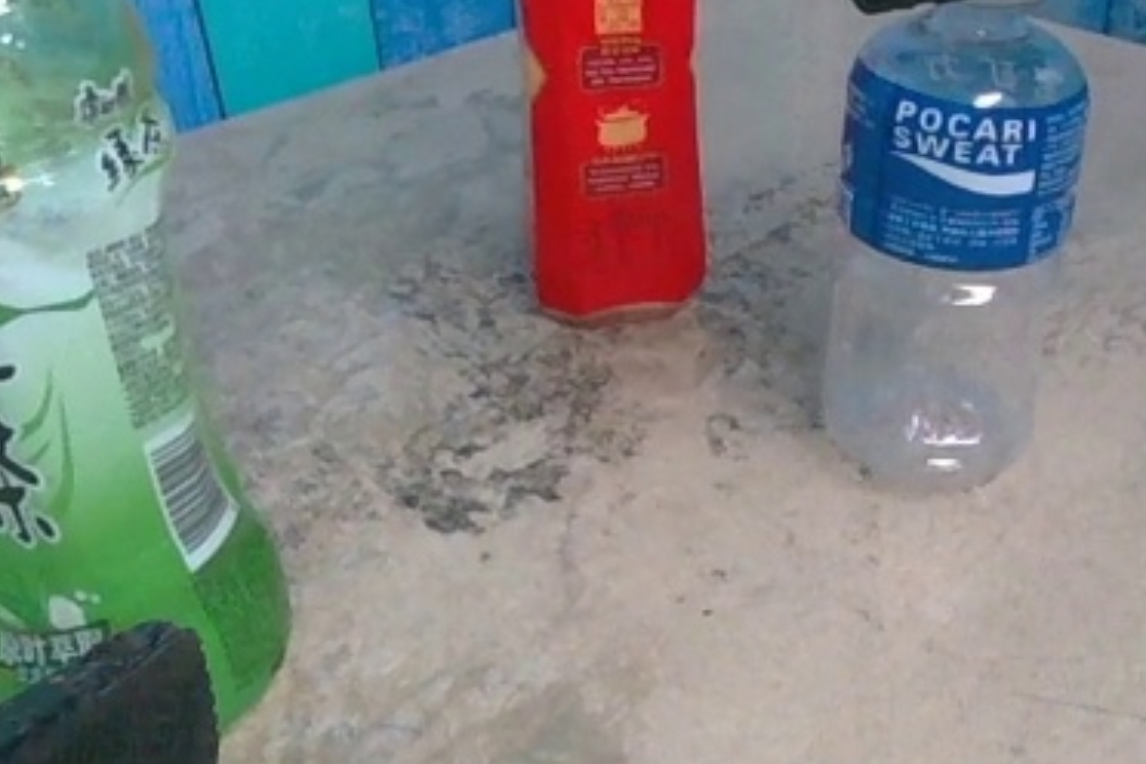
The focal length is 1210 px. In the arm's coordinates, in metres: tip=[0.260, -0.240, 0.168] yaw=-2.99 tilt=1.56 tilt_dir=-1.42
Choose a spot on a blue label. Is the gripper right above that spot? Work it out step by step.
Blue label: pixel (956, 244)
Spot straight below the gripper: below the picture
Gap right in the picture ≈ 0.053 m
Gap up in the picture ≈ 0.211 m
Picture right, in the arm's axes = (cos(yaw), sin(yaw)) = (cos(-2.99), sin(-2.99)) = (-0.989, -0.151)
Picture up, in the arm's axes = (-sin(yaw), cos(yaw)) = (0.151, -0.989)
Move = gap right · picture right + gap up · picture up = 0.053 · (-0.989, -0.151) + 0.211 · (0.151, -0.989) = (-0.021, -0.217) m
New position = tip + move = (0.260, -0.240) + (-0.021, -0.217) = (0.239, -0.457) m
Length of the move = √((-0.021)² + (-0.217)²) = 0.218 m
Lined up (within 0.02 m)? 0.218 ≥ 0.02, so no
